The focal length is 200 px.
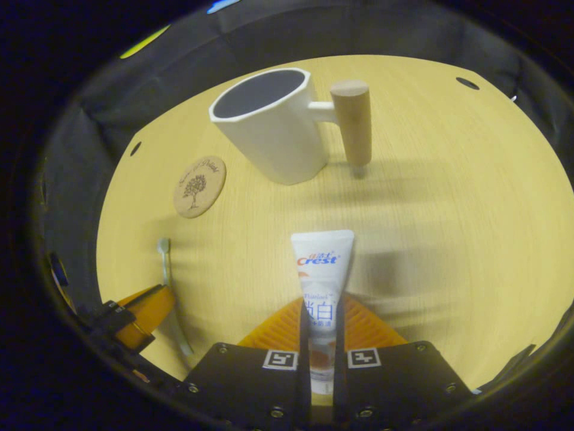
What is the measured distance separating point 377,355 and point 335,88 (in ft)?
0.497

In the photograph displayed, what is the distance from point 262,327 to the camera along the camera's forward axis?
0.321 ft

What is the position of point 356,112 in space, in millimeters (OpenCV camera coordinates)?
(36, -67, 89)

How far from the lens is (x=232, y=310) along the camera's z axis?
15.8 cm

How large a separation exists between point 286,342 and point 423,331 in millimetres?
117

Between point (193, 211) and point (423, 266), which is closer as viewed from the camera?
point (423, 266)

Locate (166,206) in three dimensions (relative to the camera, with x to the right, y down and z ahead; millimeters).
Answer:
(-178, -16, 239)

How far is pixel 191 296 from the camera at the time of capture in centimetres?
17.8

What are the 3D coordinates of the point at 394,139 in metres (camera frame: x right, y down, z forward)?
(0.108, -0.093, 0.161)

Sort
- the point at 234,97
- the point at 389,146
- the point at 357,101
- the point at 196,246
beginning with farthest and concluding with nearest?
1. the point at 196,246
2. the point at 389,146
3. the point at 234,97
4. the point at 357,101

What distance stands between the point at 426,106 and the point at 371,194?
0.585ft

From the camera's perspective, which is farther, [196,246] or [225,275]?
[196,246]

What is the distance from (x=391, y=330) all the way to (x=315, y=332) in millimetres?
52

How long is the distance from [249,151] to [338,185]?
0.084 metres

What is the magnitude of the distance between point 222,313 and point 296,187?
159 millimetres

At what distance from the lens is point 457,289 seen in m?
0.100

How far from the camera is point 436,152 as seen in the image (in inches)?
5.55

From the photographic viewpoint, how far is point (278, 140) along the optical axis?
0.409ft

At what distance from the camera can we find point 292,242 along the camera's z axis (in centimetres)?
15.6

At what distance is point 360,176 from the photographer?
0.530 feet

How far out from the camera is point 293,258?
0.515 ft

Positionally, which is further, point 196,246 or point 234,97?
point 196,246

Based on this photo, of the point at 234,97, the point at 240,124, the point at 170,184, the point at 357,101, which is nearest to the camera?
the point at 357,101
